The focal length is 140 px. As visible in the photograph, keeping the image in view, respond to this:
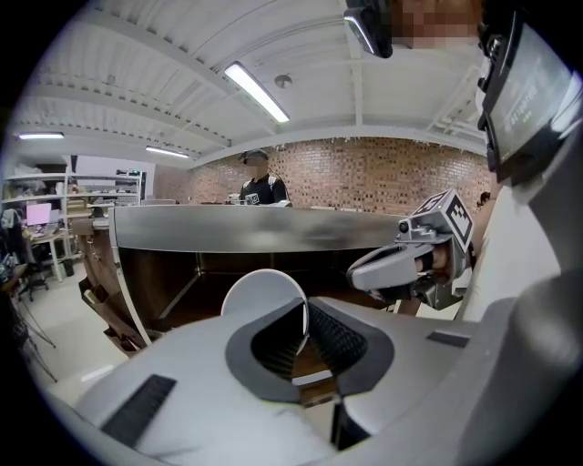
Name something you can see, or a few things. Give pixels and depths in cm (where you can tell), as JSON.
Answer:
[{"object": "cup", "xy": [265, 294], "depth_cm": 11.8}, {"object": "person", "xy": [260, 187]}]

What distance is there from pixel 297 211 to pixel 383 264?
0.145m

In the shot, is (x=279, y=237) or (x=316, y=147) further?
(x=316, y=147)

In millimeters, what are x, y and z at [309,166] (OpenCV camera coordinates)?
(191, -1125, 2294)

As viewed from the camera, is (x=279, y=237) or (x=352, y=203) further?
(x=352, y=203)

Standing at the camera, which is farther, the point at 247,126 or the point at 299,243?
the point at 247,126

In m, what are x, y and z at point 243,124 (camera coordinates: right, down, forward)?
(-1.067, -2.059, 2.183)

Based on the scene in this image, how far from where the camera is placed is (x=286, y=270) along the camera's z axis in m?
0.668

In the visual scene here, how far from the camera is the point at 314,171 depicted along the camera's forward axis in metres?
2.278

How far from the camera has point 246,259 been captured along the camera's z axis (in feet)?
2.011

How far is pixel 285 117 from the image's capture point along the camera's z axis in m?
1.641

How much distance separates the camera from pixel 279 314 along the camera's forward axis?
0.253 feet

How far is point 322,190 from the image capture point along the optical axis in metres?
2.284

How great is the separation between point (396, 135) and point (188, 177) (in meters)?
5.173

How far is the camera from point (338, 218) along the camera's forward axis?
24.3 cm

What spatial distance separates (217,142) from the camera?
2533 mm

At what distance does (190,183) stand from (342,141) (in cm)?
403.9

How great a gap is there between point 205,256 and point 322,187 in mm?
2089
